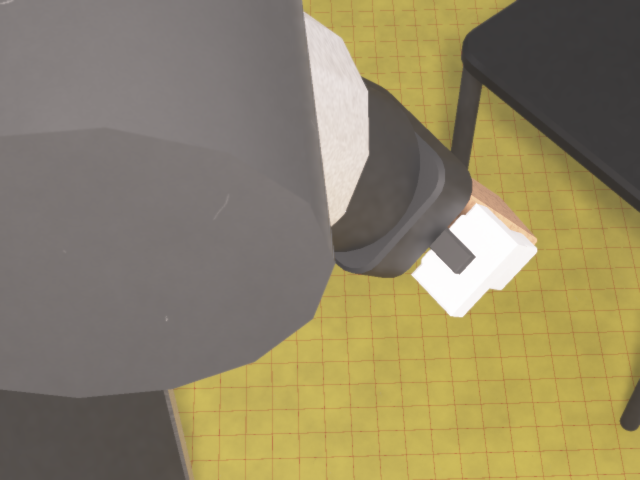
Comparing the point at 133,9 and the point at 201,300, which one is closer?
the point at 133,9

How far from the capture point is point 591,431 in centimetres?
166.4

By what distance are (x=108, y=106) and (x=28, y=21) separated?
26 millimetres

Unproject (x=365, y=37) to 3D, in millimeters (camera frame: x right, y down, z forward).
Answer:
(81, -360, 2089)

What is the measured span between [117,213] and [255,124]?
31 millimetres

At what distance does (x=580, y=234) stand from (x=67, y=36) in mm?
1703

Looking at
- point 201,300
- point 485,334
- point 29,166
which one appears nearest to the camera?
point 29,166

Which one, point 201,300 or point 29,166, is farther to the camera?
point 201,300

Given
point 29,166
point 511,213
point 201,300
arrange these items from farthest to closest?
point 511,213, point 201,300, point 29,166

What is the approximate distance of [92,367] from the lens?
26.8 cm

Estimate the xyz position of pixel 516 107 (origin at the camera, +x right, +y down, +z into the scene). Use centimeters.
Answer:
(23.8, -16.0, 142.0)

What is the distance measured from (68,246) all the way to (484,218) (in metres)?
0.205

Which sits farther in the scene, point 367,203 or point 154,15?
point 367,203

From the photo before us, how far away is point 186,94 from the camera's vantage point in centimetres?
21.2

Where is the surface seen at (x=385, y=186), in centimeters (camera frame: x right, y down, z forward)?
(2.0, -1.6, 35.4)

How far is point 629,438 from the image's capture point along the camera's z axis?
1.658 meters

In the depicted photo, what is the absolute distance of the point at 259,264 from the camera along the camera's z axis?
9.42 inches

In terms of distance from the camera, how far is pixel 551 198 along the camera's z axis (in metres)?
1.891

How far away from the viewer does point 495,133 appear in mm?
1966

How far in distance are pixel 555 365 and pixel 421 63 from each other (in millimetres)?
617

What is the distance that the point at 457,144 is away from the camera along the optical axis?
159.3cm

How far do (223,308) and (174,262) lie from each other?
0.021 meters

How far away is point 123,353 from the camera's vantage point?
0.264m
